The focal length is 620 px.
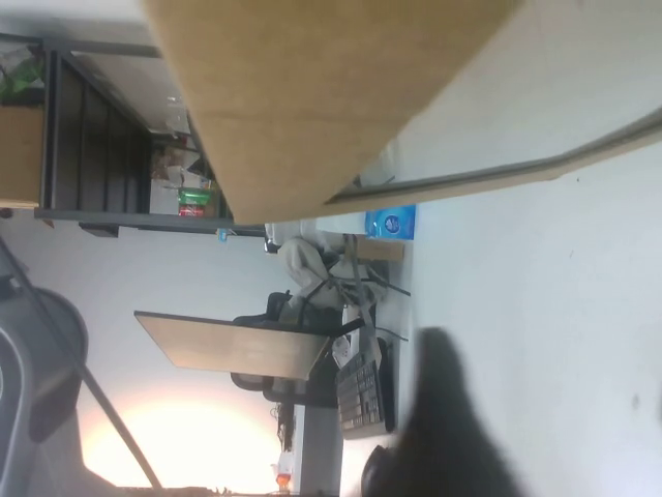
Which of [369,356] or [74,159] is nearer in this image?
[369,356]

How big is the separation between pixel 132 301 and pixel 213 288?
0.40 m

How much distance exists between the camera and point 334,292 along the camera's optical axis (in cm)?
115.6

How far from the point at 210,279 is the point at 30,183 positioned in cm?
123.2

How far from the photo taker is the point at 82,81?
2.17 metres

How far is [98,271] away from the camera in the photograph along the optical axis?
3.04 m

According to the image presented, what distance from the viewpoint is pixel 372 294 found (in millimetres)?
1142

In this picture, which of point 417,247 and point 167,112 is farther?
point 167,112

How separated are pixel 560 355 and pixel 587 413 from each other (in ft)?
0.17

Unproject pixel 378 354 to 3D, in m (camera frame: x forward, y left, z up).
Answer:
(1.044, -0.092, -0.166)

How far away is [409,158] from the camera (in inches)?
41.16

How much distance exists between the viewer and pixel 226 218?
1883 millimetres

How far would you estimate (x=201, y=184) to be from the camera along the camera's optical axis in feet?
7.21

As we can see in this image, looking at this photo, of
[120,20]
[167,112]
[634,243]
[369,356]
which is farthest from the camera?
[167,112]

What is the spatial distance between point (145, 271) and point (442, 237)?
2.45m

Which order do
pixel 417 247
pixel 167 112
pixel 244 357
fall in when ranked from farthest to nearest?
pixel 167 112 > pixel 244 357 > pixel 417 247

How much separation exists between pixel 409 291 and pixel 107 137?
1.89 m

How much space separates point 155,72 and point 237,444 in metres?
1.83

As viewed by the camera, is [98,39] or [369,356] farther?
[98,39]

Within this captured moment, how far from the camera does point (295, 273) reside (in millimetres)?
1167

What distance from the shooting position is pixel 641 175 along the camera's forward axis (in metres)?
0.38

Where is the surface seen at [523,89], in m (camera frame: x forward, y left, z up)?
(0.593, -0.189, 0.156)

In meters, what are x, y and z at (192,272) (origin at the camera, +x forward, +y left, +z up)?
(3.020, 0.627, -0.084)
